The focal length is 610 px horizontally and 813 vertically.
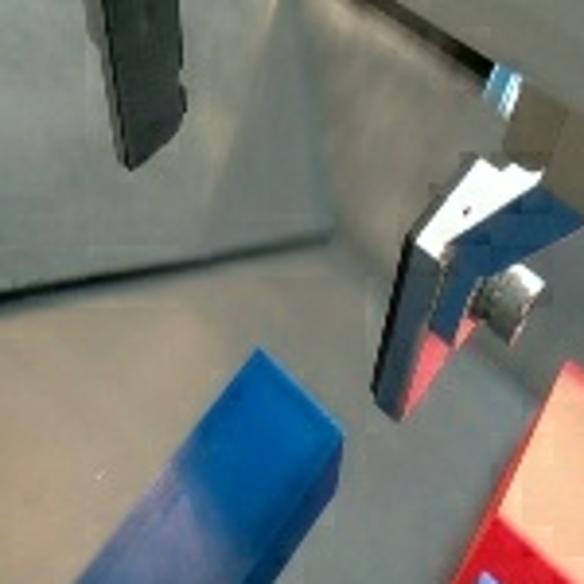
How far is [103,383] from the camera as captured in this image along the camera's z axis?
0.934 feet

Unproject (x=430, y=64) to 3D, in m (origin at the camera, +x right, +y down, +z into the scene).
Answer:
(0.121, -0.151, 0.571)

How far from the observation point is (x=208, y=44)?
1.558 feet

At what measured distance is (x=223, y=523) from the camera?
5.60 inches

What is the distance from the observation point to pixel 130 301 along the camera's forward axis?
0.348 meters

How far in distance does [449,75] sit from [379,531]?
0.361 metres

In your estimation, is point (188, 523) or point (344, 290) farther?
point (344, 290)

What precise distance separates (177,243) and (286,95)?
0.684 feet

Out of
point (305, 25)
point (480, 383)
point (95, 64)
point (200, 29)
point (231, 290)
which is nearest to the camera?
point (95, 64)

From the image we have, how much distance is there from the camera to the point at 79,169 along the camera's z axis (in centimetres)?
34.2

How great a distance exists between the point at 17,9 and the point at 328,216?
33.3 centimetres

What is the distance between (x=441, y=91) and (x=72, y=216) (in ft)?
1.181

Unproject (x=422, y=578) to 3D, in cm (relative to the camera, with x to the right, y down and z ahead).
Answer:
(6.3, 10.5, 29.4)

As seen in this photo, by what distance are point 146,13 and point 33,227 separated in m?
0.191

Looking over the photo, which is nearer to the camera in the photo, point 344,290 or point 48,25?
point 48,25

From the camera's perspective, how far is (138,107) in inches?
6.09

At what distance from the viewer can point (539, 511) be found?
272mm

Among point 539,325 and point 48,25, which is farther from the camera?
point 539,325

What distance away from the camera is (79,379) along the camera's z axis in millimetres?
278

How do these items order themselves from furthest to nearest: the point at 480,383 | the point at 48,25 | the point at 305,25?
the point at 305,25
the point at 480,383
the point at 48,25

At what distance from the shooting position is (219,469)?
0.487 feet

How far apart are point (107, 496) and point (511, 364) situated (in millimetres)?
416

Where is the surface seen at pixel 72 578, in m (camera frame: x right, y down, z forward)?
(-0.077, 0.075, 0.200)
